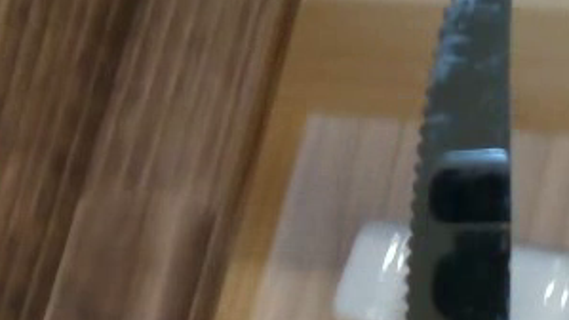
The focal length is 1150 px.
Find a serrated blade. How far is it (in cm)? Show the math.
Location: (463, 178)
Opposite edges: (412, 242), (509, 245)
Size in the image = sqrt((509 - 412)**2 + (245 - 242)**2) = 97 px
Actual size ~ 1.3 cm
Distance from the camera = focal length * actual size / size in the image = 1150 * 1.3 / 97 = 15.4 cm
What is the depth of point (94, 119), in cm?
37.6
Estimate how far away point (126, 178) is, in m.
0.365
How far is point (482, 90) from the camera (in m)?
0.153
